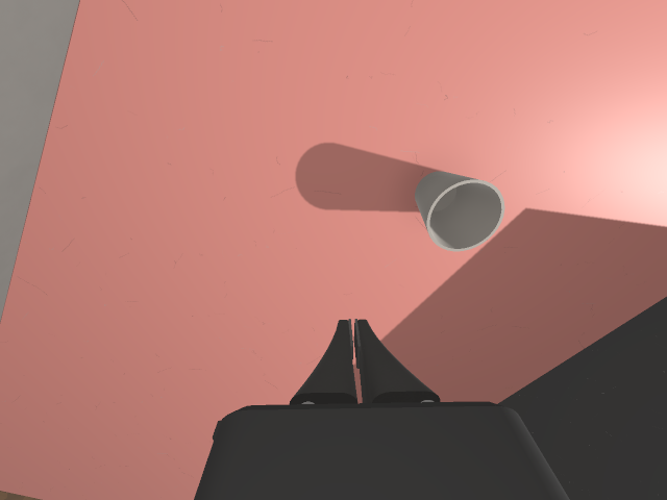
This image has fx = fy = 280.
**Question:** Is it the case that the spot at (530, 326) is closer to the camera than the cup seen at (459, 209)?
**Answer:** no

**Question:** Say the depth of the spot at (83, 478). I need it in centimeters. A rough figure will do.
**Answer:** 65 cm from the camera.

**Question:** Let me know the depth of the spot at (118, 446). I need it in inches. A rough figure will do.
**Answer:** Its depth is about 23 in.

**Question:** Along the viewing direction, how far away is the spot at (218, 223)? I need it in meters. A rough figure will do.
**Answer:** Close to 0.36 m.

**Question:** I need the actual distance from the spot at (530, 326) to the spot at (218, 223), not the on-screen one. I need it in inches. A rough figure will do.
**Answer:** approx 20 in

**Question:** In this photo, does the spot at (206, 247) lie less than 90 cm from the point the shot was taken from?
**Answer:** yes

